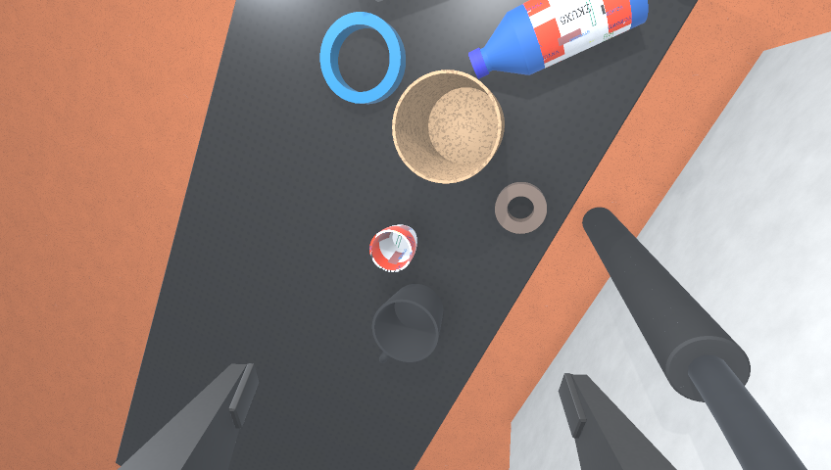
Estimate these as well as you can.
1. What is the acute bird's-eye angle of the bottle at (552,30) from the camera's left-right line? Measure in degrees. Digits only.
24
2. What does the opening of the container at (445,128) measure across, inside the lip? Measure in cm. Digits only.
9.6
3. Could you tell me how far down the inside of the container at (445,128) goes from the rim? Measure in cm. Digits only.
13.9
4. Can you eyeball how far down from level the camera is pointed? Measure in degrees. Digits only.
70
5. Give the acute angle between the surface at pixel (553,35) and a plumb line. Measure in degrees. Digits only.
69
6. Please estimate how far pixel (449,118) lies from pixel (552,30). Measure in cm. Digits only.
15.4
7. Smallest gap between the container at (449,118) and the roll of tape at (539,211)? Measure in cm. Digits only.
4.2
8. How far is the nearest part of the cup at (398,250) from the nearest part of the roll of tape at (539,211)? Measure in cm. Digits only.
10.4
